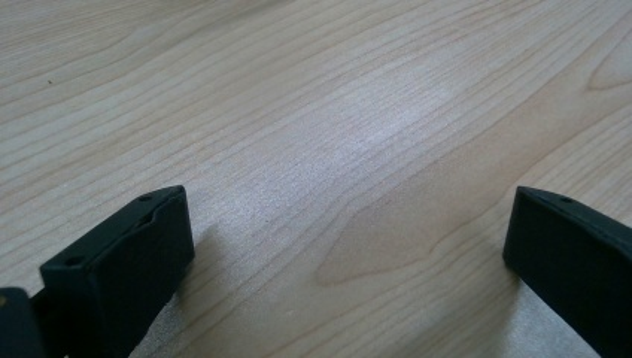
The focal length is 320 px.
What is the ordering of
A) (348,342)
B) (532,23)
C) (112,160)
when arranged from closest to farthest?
1. (348,342)
2. (112,160)
3. (532,23)

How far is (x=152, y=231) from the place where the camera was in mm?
68

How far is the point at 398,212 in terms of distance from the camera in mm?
102

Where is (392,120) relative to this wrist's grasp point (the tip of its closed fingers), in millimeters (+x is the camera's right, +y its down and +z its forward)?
(18, -28, 5)

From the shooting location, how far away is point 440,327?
0.287 ft

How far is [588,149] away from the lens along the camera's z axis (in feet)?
0.370

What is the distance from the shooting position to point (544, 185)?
0.107m

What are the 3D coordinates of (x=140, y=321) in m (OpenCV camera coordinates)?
(-0.035, 0.029, 0.065)

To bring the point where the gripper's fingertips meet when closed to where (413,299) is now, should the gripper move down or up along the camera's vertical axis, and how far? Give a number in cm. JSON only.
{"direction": "down", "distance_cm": 2.7}

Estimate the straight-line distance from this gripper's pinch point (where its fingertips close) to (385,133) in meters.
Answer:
0.027

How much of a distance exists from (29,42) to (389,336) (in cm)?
17.8

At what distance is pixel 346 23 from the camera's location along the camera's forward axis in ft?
0.461

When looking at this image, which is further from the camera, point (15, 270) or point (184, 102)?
point (184, 102)

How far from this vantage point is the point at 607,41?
13.7 centimetres

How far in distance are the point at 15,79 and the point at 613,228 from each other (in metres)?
0.192

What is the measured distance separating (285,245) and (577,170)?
4.00 inches

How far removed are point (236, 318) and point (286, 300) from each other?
15 mm

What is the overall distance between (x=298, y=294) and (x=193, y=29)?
0.118m

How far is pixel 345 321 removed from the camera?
88 millimetres

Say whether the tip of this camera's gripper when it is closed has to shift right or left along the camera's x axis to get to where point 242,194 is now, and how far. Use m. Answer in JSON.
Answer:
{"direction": "left", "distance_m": 0.034}

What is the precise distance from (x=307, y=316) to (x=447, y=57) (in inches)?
4.45

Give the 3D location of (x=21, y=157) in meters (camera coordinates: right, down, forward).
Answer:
(-0.101, -0.007, 0.110)

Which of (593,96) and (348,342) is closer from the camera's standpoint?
(348,342)

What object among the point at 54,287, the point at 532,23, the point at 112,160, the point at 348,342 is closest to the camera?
the point at 54,287

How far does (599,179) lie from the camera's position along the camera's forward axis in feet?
0.353

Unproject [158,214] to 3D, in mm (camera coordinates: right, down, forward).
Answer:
(-34, 8, 70)

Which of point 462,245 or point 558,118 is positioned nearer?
point 462,245
